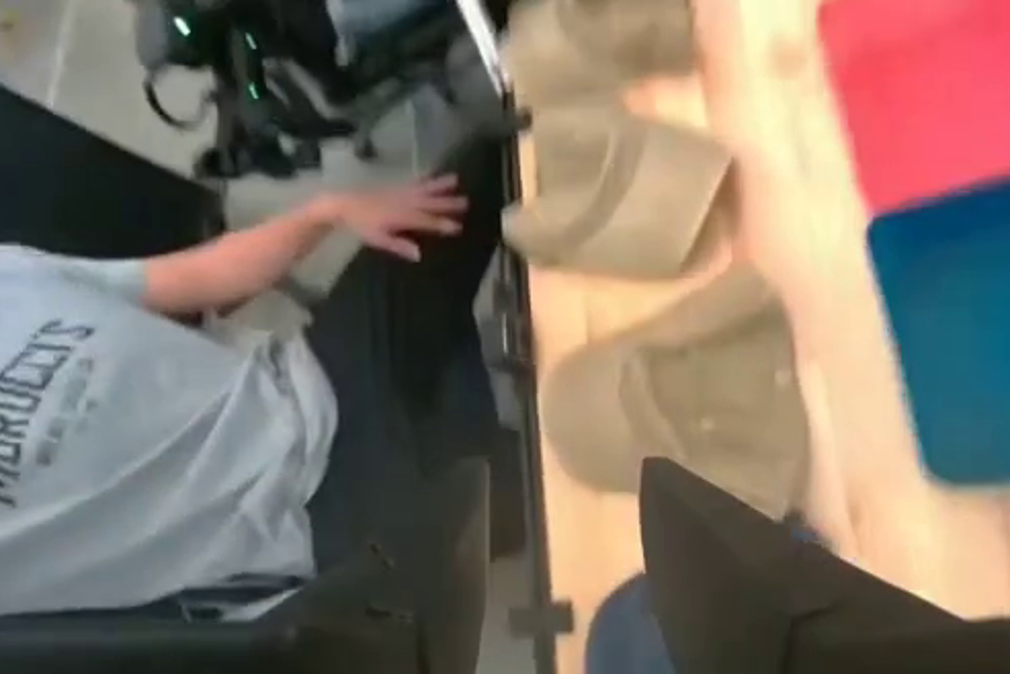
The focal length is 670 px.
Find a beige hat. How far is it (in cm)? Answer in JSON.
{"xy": [679, 392], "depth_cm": 52.6}
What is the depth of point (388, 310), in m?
1.043
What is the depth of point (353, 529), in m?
0.953
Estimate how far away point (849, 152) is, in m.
0.529
